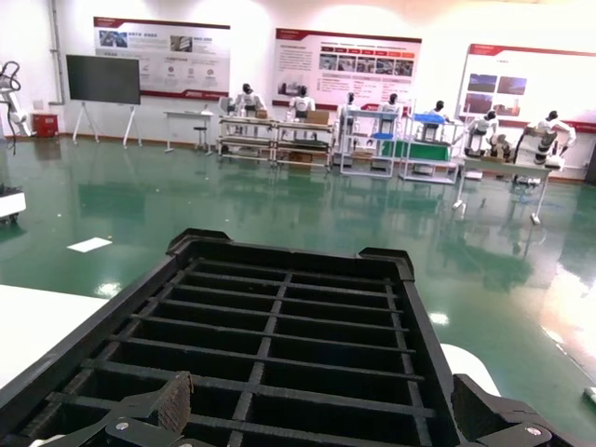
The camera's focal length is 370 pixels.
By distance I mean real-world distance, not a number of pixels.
The segment joining pixel (461, 250) and pixel (461, 110) has a length of 3.6 metres.
Of pixel (69, 47) and pixel (461, 250), the one sitting further away is pixel (69, 47).
distance from pixel (327, 40) to pixel (376, 31) is roughly 0.8 metres
The depth at pixel (476, 237) is 3.4 metres.
